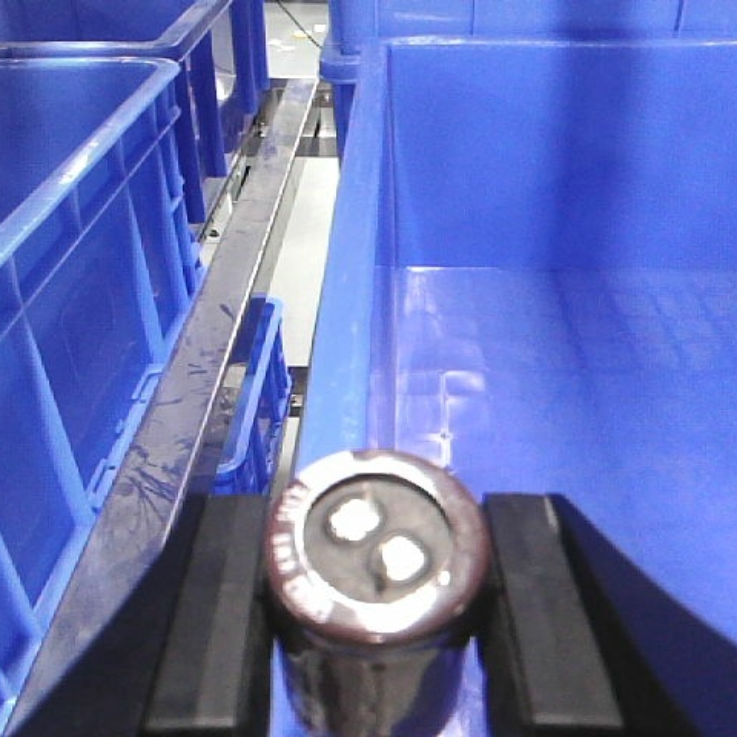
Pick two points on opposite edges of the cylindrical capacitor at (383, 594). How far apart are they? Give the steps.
True span ≈ 2.4 cm
Edges: (274, 594), (476, 594)
Span in pixels = 476 - 274 = 202 px
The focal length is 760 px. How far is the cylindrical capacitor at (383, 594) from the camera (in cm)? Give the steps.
Depth = focal length × true span / span in pixels = 760 × 2.4 / 202 = 9.0 cm
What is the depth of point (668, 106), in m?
0.511
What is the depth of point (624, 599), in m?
0.086
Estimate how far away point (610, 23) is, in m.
0.508
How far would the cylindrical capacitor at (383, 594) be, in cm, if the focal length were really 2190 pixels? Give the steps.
Depth = focal length × true span / span in pixels = 2190 × 2.4 / 202 = 26.0 cm
